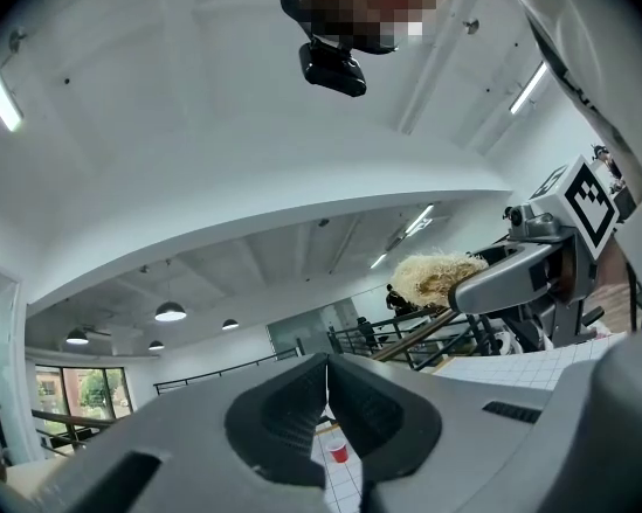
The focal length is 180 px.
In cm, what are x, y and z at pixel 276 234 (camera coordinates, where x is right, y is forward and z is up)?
(-95.1, 374.0, 48.2)

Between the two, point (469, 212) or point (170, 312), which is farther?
point (469, 212)

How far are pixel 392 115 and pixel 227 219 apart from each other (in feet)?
9.360

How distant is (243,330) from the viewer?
5.263 metres

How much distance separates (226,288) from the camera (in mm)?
4724

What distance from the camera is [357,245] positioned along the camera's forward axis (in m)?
5.255

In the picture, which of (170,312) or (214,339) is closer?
(170,312)

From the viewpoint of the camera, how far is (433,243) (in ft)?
17.952

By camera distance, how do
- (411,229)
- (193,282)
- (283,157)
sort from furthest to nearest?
(411,229) → (193,282) → (283,157)

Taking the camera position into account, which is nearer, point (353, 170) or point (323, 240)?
point (353, 170)

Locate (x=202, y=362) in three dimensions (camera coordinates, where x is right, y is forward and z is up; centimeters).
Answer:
(-382.7, 452.3, -335.8)

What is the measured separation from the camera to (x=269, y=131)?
5.683ft

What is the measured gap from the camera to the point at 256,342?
5.210 m

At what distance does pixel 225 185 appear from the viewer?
1347 mm

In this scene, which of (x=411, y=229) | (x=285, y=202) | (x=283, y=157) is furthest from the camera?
(x=411, y=229)

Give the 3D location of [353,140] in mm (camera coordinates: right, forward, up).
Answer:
(387, 1938, 1411)

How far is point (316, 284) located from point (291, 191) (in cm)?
498.7

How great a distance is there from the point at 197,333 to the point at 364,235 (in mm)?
6010

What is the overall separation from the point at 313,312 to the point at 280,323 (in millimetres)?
1212

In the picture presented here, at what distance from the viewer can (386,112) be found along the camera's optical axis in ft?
7.305

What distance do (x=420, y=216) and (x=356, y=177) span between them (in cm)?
371.5

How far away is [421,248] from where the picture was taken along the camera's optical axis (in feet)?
19.022

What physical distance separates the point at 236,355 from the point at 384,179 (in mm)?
6131
